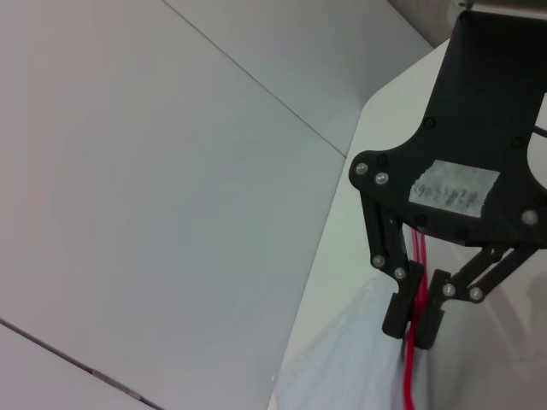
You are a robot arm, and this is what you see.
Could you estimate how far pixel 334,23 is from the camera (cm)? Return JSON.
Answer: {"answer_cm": 82.9}
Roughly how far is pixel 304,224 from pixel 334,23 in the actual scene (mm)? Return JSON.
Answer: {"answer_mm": 363}
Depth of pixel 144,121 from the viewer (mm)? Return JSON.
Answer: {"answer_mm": 546}
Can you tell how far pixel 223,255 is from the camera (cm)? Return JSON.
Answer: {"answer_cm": 55.5}
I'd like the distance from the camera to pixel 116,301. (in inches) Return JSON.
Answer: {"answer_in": 18.2}
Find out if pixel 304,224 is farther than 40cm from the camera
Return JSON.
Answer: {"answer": true}
